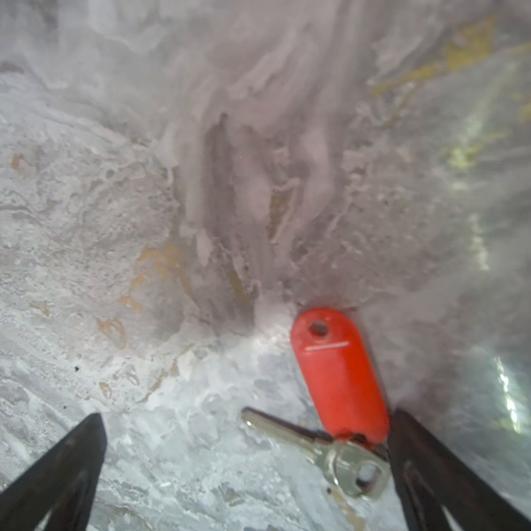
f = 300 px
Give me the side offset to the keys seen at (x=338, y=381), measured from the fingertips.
1.2 inches to the right
